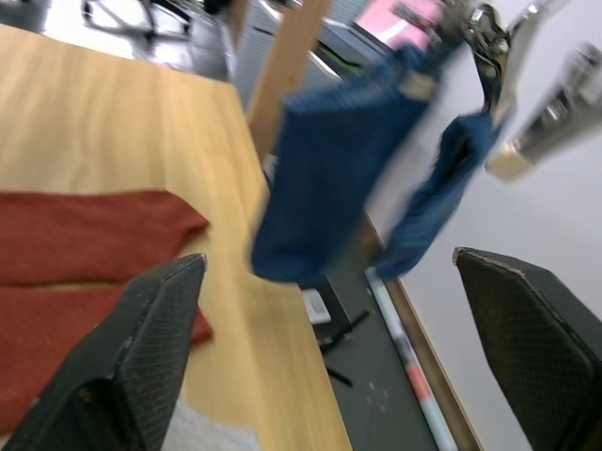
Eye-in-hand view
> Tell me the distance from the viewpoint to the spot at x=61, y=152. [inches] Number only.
12.3
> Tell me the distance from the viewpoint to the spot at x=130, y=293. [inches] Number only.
2.9
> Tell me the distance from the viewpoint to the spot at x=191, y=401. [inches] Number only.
8.5
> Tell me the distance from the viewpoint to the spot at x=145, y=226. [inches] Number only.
11.2
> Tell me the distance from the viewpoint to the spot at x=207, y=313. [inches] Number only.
10.3
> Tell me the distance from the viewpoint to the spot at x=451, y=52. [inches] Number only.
6.4
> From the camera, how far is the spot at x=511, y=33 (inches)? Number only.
6.1
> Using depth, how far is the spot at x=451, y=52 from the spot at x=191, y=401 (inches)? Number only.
9.1
